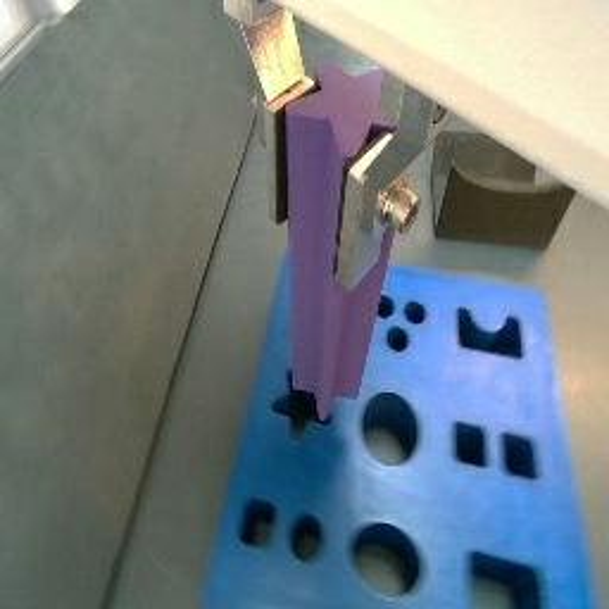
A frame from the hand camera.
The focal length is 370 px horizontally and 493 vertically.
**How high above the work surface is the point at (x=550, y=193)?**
~5.2 centimetres

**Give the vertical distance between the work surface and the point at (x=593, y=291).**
~0.0 centimetres

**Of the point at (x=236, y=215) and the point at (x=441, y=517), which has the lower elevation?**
The point at (x=236, y=215)

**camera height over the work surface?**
~31.1 centimetres

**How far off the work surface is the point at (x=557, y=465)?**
~4.9 centimetres

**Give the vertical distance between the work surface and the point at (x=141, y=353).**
~3.3 centimetres

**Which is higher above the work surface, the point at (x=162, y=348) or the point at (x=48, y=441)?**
The point at (x=48, y=441)

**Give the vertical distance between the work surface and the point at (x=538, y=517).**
~5.0 centimetres

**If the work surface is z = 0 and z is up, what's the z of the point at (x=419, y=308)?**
~4.5 centimetres

